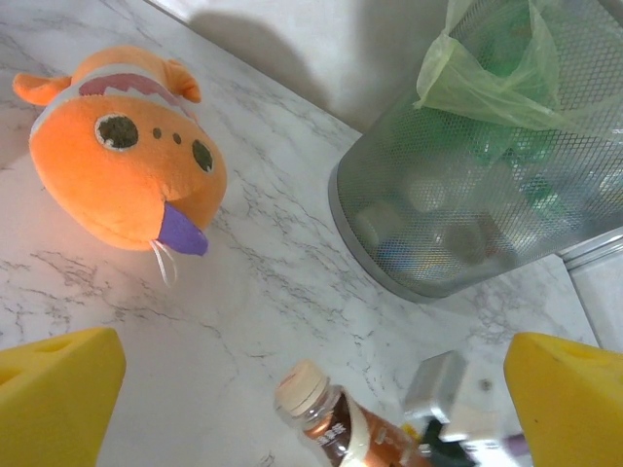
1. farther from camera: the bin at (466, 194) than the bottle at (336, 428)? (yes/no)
Yes.
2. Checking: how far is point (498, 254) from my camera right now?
34.2 cm.
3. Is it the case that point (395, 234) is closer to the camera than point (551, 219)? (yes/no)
No.
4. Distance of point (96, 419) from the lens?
8.6 cm.
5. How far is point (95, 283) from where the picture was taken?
25.0 cm.
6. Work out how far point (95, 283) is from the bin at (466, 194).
28.2 cm.
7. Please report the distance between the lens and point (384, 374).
35.4 cm.
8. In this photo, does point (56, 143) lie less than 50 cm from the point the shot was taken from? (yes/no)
Yes.
